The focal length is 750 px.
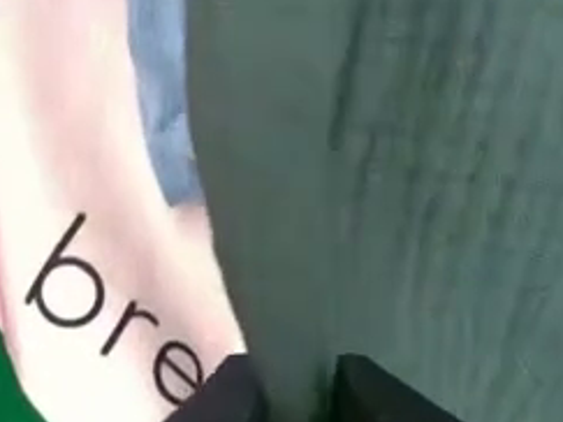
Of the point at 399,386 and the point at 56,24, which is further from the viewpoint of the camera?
the point at 56,24

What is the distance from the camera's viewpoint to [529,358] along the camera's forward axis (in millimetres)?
172

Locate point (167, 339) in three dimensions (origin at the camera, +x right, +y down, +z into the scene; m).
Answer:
(-0.033, 0.037, 0.210)

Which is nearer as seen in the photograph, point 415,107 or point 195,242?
point 415,107

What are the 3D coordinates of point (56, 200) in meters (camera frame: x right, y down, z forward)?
(-0.063, -0.003, 0.205)

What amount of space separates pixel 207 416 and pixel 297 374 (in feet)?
0.057

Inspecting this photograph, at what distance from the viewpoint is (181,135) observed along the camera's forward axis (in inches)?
7.91

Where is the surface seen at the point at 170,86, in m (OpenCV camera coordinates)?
(-0.030, -0.033, 0.203)

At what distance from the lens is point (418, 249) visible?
0.545 ft

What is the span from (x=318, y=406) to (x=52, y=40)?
15.5cm

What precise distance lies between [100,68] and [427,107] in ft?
0.318

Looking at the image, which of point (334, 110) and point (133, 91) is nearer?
point (334, 110)

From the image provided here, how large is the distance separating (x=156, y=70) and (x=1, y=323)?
0.089 m

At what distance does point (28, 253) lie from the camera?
20.0 centimetres

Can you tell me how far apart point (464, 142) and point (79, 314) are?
10.8 cm

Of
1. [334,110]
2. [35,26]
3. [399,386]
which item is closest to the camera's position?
[399,386]

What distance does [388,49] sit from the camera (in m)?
0.161

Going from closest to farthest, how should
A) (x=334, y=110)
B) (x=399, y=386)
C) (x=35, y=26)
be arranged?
1. (x=399, y=386)
2. (x=334, y=110)
3. (x=35, y=26)

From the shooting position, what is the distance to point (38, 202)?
0.203m

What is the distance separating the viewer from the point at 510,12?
0.552 ft

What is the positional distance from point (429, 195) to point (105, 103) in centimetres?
9.8

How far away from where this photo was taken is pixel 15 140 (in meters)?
0.206

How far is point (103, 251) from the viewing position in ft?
0.674
